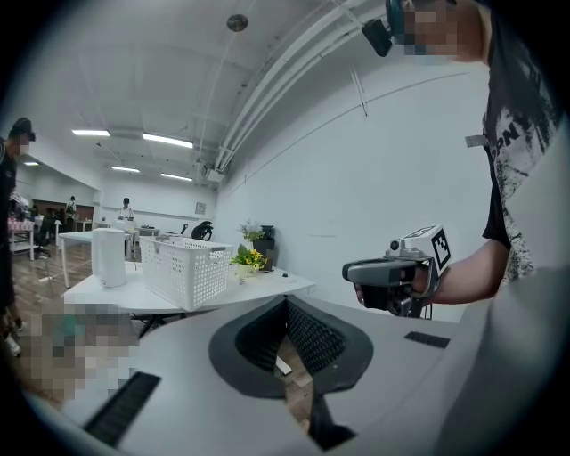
distance camera to the spot at (302, 109) - 4.6 feet
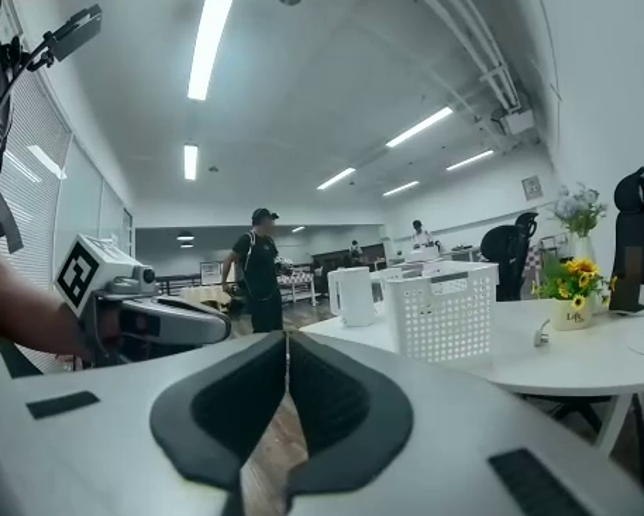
distance camera to the spot at (262, 244) - 6.5 feet
